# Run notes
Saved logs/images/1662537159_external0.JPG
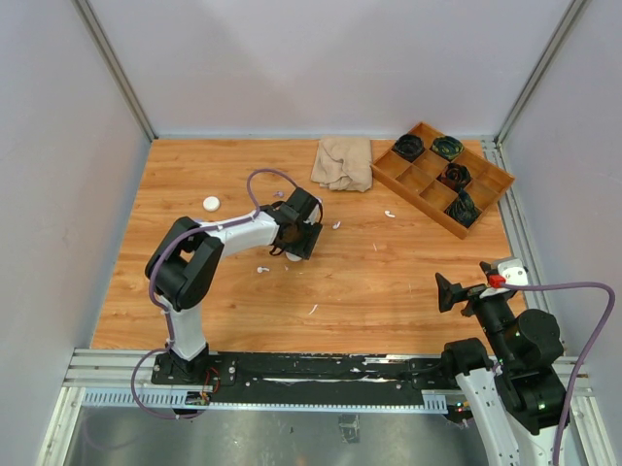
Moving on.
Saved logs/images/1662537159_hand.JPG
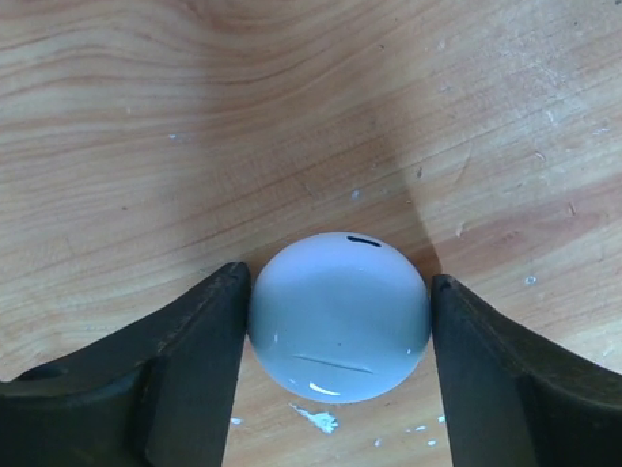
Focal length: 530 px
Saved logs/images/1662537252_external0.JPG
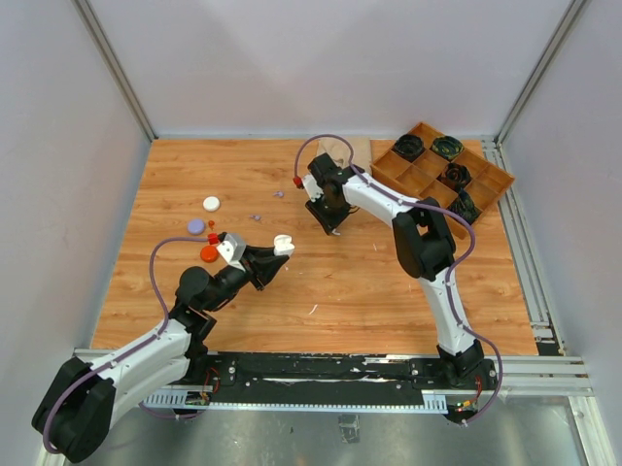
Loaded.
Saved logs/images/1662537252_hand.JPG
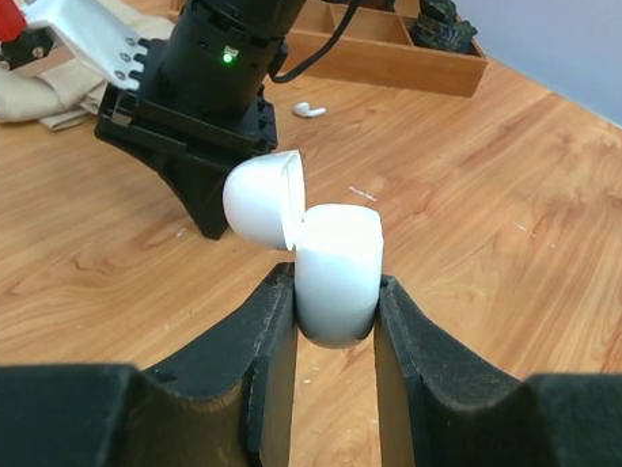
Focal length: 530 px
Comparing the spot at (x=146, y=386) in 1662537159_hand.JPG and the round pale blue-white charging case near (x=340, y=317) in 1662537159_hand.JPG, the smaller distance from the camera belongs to the spot at (x=146, y=386) in 1662537159_hand.JPG.
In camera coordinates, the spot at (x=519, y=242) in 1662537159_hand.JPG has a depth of 14 cm.
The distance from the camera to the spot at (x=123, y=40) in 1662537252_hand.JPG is 30 cm.
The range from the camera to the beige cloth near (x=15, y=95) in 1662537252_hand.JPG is 43 cm.
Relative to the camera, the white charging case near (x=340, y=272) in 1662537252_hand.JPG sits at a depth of 12 cm.
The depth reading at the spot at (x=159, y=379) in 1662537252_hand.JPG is 7 cm.
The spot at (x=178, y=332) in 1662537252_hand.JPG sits 33 cm from the camera.
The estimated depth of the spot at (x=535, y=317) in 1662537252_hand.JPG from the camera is 39 cm.
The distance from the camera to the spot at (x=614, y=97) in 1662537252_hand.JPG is 71 cm.
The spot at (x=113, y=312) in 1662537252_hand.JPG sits 33 cm from the camera.
